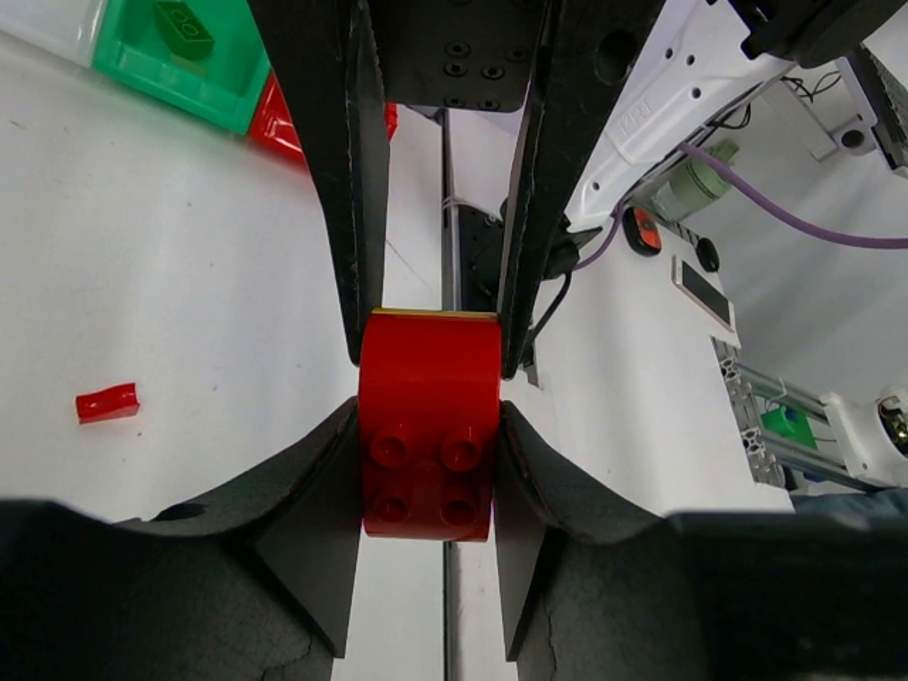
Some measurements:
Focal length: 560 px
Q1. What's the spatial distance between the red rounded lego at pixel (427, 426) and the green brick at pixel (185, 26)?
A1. Approximately 55 centimeters.

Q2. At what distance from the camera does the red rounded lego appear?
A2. Approximately 13 centimeters.

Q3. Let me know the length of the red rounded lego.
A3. It's 5 centimeters long.

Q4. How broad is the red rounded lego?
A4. It measures about 3 centimeters.

